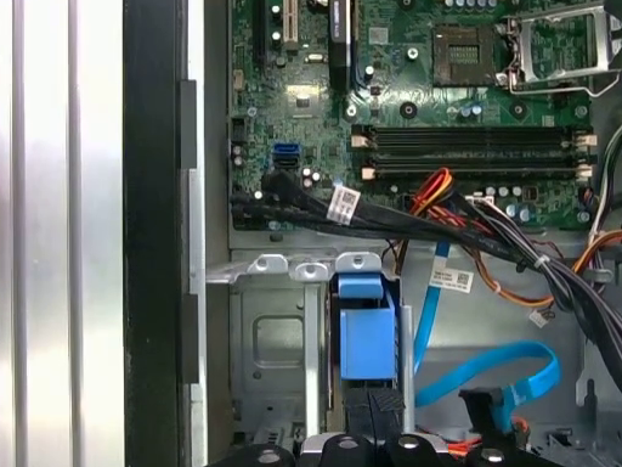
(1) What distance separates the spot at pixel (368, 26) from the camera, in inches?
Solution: 12.7 in.
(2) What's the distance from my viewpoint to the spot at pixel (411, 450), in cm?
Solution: 11.1 cm.
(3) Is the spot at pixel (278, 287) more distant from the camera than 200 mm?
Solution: Yes.
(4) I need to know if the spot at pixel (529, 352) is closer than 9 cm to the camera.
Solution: No.
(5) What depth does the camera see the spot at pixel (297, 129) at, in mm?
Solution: 324 mm.
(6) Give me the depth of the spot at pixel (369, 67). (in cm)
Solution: 31.3 cm.
